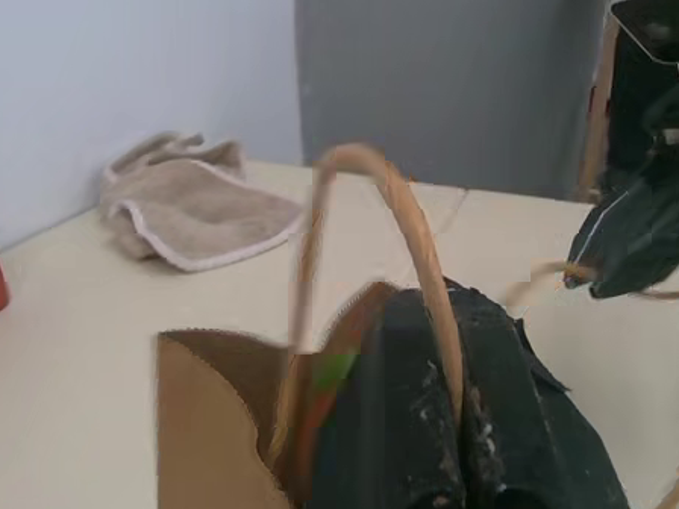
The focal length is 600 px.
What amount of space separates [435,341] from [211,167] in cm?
62.4

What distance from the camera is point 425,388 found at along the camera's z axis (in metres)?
0.063

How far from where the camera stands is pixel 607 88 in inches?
35.21

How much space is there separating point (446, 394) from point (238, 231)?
1.797 ft

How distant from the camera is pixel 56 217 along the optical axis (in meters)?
0.651

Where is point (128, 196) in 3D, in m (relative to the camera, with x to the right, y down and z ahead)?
(-0.204, -0.057, 0.598)

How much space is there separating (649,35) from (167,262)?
0.461 m

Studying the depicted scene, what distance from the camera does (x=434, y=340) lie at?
0.068m

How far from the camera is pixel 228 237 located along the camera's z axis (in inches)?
23.15

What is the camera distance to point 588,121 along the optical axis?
0.954 metres

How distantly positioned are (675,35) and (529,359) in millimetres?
182

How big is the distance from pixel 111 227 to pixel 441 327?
1.876 feet

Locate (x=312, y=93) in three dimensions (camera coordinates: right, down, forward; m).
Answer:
(-0.043, -0.271, 1.017)

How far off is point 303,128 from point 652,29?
2.874 feet

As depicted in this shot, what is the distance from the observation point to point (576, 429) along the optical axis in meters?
0.062

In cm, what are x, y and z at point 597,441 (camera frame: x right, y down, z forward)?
(2.8, 2.0, 6.2)

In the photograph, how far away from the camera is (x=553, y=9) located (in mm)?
894

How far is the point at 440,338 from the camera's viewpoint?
68 millimetres
